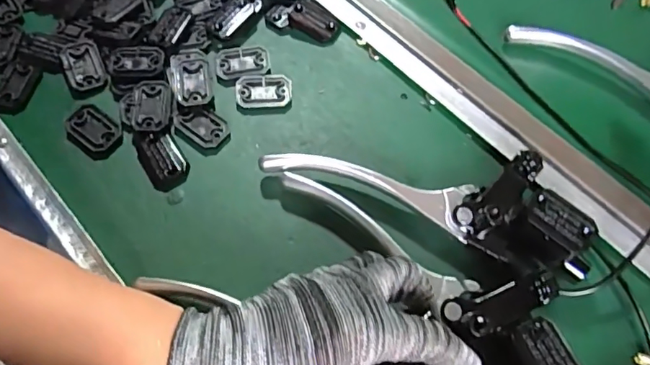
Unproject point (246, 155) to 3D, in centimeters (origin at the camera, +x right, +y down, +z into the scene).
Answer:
(-5.7, -1.9, 37.1)

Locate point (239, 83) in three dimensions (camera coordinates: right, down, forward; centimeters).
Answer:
(-6.5, -7.5, 38.8)

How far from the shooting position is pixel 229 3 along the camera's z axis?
1.368 feet

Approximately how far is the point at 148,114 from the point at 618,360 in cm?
34.7

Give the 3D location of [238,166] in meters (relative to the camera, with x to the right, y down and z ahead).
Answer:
(-0.062, -0.011, 0.367)

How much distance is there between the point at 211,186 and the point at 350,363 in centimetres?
17.2

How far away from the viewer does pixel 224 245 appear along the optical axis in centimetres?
34.7

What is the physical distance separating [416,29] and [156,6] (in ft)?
0.703

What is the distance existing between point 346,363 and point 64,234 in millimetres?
220

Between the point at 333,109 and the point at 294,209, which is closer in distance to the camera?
the point at 294,209

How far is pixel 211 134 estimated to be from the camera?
1.214 ft

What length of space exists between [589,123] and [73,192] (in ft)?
1.242

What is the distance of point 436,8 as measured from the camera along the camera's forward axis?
1.402ft

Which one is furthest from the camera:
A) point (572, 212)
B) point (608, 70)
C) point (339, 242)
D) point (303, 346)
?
point (608, 70)

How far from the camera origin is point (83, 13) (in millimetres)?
411

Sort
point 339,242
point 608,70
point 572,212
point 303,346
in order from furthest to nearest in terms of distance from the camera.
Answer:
point 608,70 > point 339,242 > point 572,212 > point 303,346

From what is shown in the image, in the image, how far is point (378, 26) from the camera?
1.352ft

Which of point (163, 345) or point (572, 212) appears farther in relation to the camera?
point (572, 212)

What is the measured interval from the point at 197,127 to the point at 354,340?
20.6cm

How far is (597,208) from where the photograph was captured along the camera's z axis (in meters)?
0.350

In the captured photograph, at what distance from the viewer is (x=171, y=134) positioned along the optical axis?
37.4 centimetres

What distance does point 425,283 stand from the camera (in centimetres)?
28.1

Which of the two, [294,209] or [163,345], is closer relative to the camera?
[163,345]
